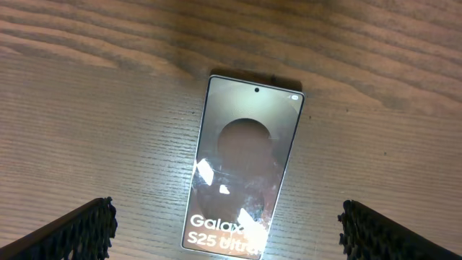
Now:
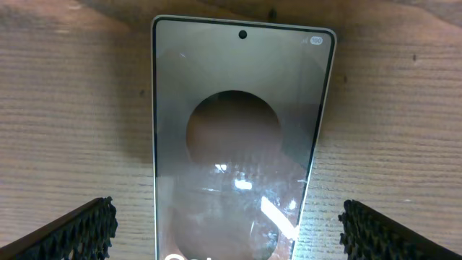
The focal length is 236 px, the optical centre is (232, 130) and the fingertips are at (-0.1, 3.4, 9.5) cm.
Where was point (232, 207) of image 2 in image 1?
[238, 186]
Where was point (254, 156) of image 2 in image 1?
[255, 157]
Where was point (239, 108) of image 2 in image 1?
[250, 128]
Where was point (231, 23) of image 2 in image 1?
[251, 83]
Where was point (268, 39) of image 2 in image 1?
[269, 94]
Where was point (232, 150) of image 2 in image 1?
[243, 152]
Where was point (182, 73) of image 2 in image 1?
[221, 106]
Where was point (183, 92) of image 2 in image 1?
[220, 116]
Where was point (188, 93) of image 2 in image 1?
[222, 117]
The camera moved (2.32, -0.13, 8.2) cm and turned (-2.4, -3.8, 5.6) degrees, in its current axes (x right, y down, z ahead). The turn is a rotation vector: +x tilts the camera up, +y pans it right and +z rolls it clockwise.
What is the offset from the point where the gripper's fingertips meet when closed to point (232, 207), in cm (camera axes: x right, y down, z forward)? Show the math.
Same point in image 1: (238, 186)
Lens distortion: small
Corrected for the turn = (238, 186) rotated by (2.4, 3.8, -5.6) degrees = (259, 174)
Parallax in y = 174 − 207 = -33 px
Pixels from centre = 174 − 130 = 44 px
Depth = (focal length × move down − pixels from centre × move ahead) ÷ parallax = (236 × (-0.13) − 44 × 8.2) ÷ (-33) = (-30.68 − 360.8) ÷ (-33) = -391.48 ÷ (-33) = 11.9 cm
Right of the camera = (x − centre x) × depth ÷ focal length = (232 − 232) × 11.9 ÷ 236 = 0.0 cm
Down from the camera = (y − centre y) × depth ÷ focal length = (207 − 130) × 11.9 ÷ 236 = 3.9 cm
Offset = (right, down, depth) − fingertips = (0.0, 3.9, 11.9) − (-0.1, 3.4, 9.5) = (0.1, 0.5, 2.4) cm
Between the fingers? no
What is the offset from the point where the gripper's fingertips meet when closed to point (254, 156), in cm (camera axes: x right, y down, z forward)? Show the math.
Same point in image 1: (255, 157)
Lens distortion: small
Corrected for the turn = (255, 157) rotated by (2.4, 3.8, -5.6) degrees = (273, 144)
Parallax in x = 273 − 254 = 19 px
Pixels from centre = 273 − 232 = 41 px
Depth = (focal length × move right − pixels from centre × move ahead) ÷ parallax = (236 × 2.32 − 41 × 8.2) ÷ 19 = (547.52 − 336.2) ÷ 19 = 211.32 ÷ 19 = 11.1 cm
Right of the camera = (x − centre x) × depth ÷ focal length = (254 − 232) × 11.1 ÷ 236 = 1.0 cm
Down from the camera = (y − centre y) × depth ÷ focal length = (156 − 130) × 11.1 ÷ 236 = 1.2 cm
Offset = (right, down, depth) − fingertips = (1.0, 1.2, 11.1) − (-0.1, 3.4, 9.5) = (1.1, -2.2, 1.6) cm
Between the fingers? no
